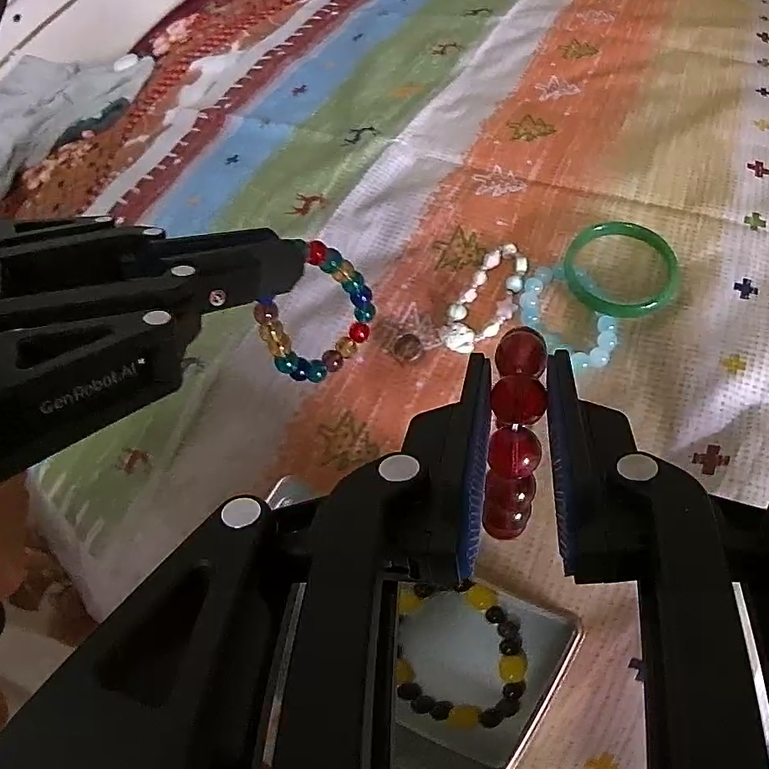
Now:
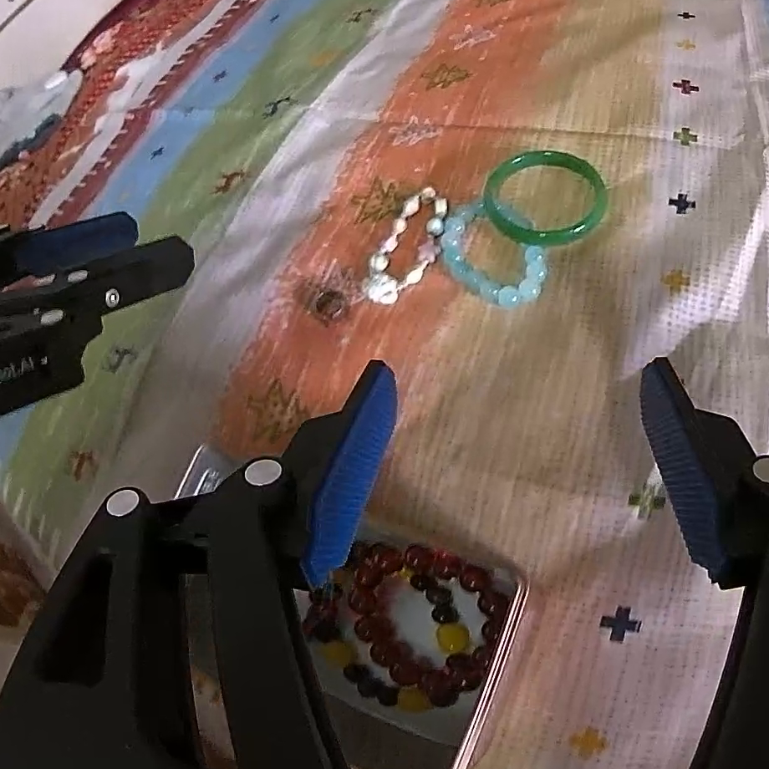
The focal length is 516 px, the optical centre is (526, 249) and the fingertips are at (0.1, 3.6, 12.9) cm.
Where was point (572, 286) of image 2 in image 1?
[638, 359]
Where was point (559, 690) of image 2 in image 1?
[583, 719]
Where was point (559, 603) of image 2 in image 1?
[595, 642]
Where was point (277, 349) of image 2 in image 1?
[351, 383]
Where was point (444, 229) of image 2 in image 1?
[523, 288]
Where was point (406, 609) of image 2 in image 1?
[466, 638]
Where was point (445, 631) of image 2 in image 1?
[507, 662]
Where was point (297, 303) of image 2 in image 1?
[373, 341]
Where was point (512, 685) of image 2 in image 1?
[551, 712]
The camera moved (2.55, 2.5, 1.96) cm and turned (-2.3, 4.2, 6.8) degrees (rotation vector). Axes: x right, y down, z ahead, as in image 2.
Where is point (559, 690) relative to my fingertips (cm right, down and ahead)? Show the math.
Same point in image 1: (583, 719)
Lens distortion: too large to triangulate
Estimated depth ≈ 15.2 cm
Right of the camera ≈ 1.4 cm
Down from the camera ≈ 17.9 cm
Offset = (right, down, depth) - fingertips = (1.4, 17.9, 15.2) - (0.1, 3.6, 12.9) = (1.3, 14.3, 2.3) cm
Between the fingers? no
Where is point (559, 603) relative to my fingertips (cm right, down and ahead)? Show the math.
Same point in image 1: (595, 642)
Lens distortion: too large to triangulate
Estimated depth ≈ 17.9 cm
Right of the camera ≈ 1.4 cm
Down from the camera ≈ 14.8 cm
Offset = (right, down, depth) - fingertips = (1.4, 14.8, 17.9) - (0.1, 3.6, 12.9) = (1.3, 11.2, 5.0) cm
Between the fingers? no
